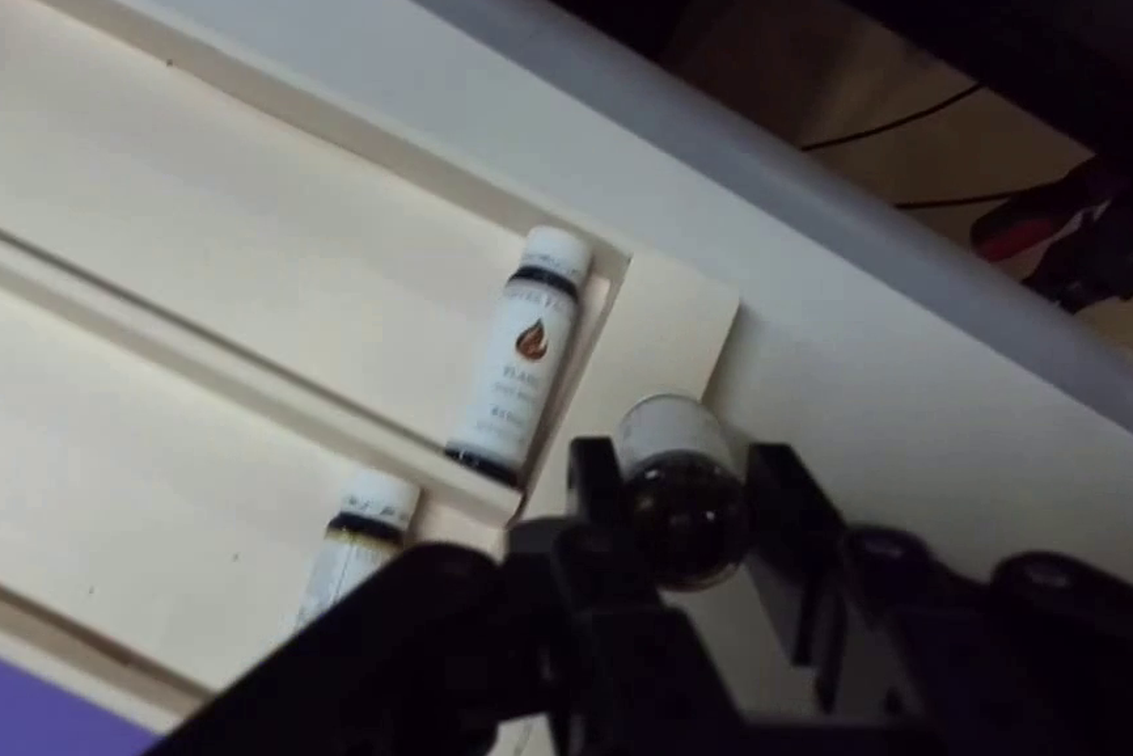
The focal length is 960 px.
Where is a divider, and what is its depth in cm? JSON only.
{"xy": [39, 278], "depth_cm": 27.9}
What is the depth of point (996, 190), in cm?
124.7
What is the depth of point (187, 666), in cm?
27.9
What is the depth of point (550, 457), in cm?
28.4
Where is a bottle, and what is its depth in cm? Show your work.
Pixel: (535, 320)
Edge pixels: (480, 470), (564, 231)
Span in the image = sqrt((564 - 480)^2 + (470 - 231)^2) = 253 px
True span: about 8.0 cm
Depth = focal length * true span / span in the image = 960 * 8.0 / 253 = 30.4 cm
